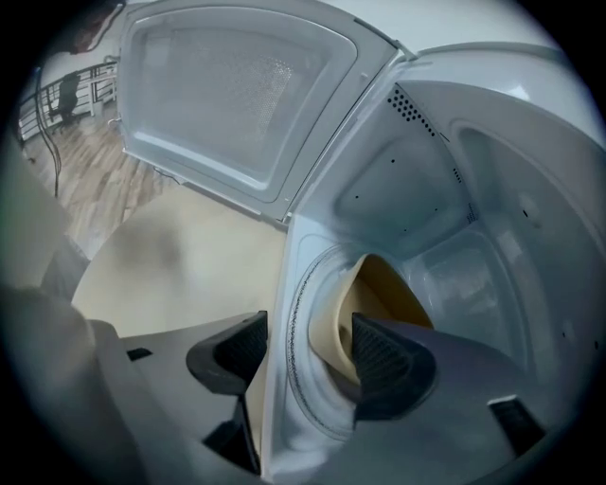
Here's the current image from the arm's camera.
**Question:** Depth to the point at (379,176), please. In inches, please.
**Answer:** 5.8 inches

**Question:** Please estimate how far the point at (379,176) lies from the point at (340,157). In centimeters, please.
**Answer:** 5.5 centimeters

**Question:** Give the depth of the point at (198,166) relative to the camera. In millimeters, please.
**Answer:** 159 millimeters

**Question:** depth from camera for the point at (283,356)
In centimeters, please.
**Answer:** 11.3 centimeters

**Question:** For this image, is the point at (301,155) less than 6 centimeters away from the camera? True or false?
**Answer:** False

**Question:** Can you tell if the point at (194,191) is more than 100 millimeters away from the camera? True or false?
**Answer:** True

